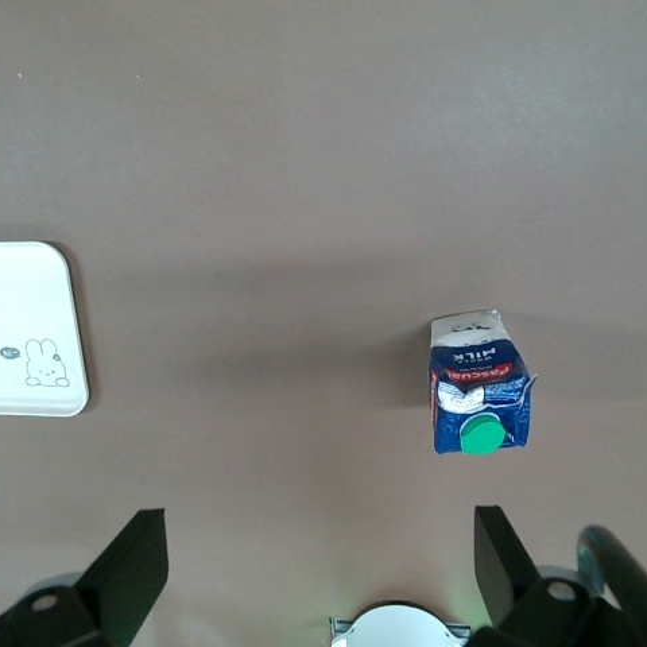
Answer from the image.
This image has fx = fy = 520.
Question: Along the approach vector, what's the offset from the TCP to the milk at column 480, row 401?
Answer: 217 mm.

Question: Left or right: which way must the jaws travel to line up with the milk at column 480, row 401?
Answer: Right.

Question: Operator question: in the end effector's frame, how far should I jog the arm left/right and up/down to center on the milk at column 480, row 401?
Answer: 105 mm right, 21 mm down.

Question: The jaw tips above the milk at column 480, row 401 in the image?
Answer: No.

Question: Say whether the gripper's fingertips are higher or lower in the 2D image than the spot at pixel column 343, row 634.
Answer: Higher.

